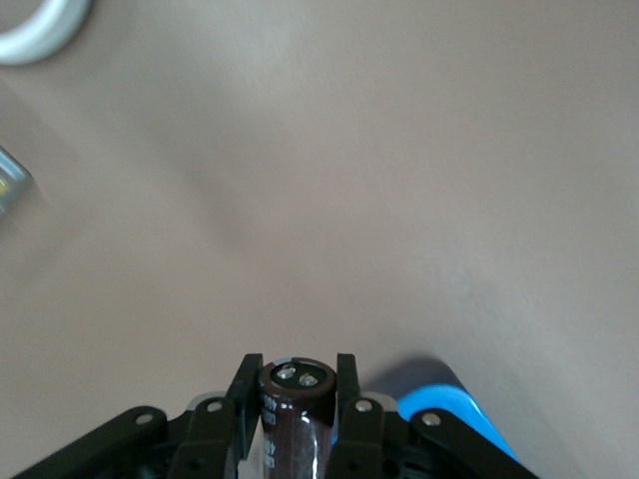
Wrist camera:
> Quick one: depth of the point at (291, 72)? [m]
0.301 m
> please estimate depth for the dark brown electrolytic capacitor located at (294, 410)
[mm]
125 mm
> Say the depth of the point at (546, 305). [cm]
33.8 cm
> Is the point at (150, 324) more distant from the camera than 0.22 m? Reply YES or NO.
YES
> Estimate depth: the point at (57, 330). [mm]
362 mm
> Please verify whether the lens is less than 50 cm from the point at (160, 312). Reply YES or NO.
YES
